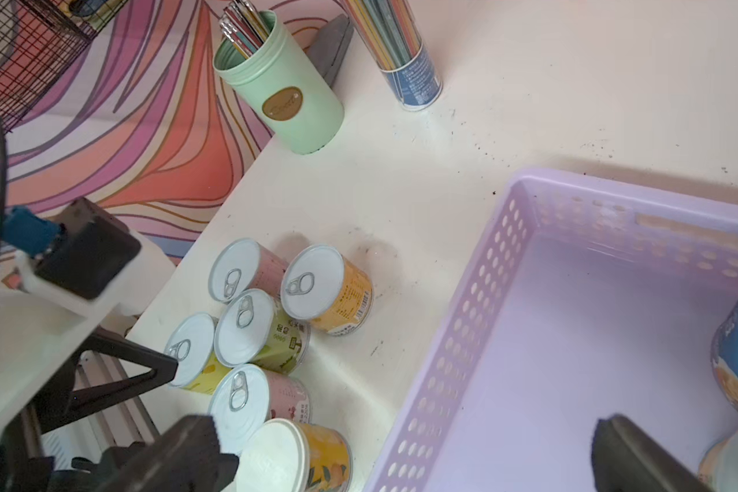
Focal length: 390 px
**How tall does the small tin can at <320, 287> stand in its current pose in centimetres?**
About 6.0 centimeters

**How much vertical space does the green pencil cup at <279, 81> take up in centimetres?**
About 15.4 centimeters

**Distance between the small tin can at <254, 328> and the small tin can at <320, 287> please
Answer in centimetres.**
About 8.0 centimeters

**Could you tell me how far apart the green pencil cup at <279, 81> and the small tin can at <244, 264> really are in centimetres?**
About 22.2 centimeters

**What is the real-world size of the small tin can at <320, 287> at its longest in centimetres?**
About 9.5 centimeters

